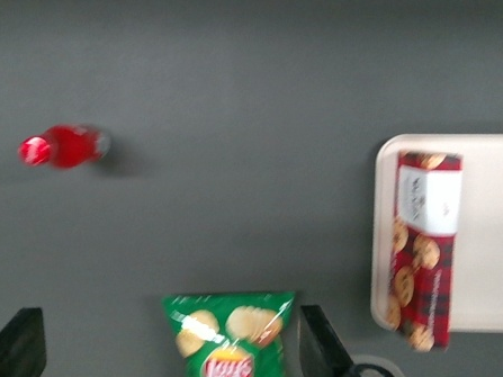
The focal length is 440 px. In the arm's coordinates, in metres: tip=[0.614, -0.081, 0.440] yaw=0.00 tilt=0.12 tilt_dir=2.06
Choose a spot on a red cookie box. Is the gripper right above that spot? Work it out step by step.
Red cookie box: at (427, 247)
Where the gripper would land: (207, 186)
Offset right in the picture ≈ 0.251 m
Offset up in the picture ≈ -0.061 m
Picture right, in the arm's axes = (cos(yaw), sin(yaw)) = (cos(0.00), sin(0.00)) = (1.000, 0.000)
Picture up, in the arm's axes = (-sin(yaw), cos(yaw)) = (0.000, 1.000)
Move = offset right · picture right + offset up · picture up = 0.251 · (1.000, 0.000) + (-0.061) · (0.000, 1.000) = (0.251, -0.061) m
Target = tip + move = (0.614, -0.081) + (0.251, -0.061) = (0.865, -0.142) m
Length of the move = √(0.251² + (-0.061)²) = 0.258 m
Lined up (within 0.02 m)? 0.258 ≥ 0.02, so no
